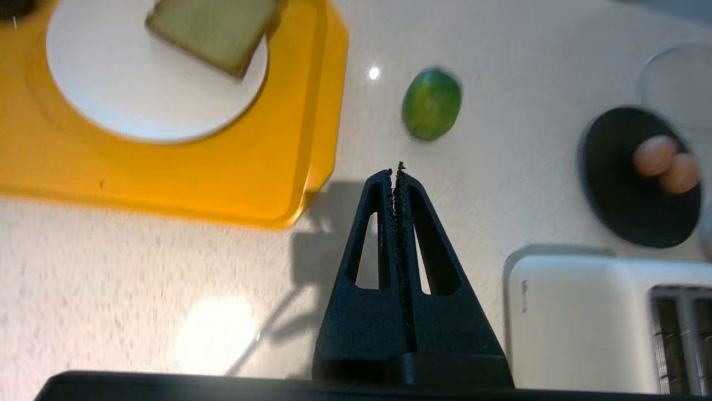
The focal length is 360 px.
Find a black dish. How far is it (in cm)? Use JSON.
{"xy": [623, 190], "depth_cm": 45.5}
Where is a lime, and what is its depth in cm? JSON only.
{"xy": [431, 104], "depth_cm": 37.2}
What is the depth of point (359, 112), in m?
0.41
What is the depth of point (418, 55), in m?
0.44
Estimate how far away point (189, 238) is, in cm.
34.5
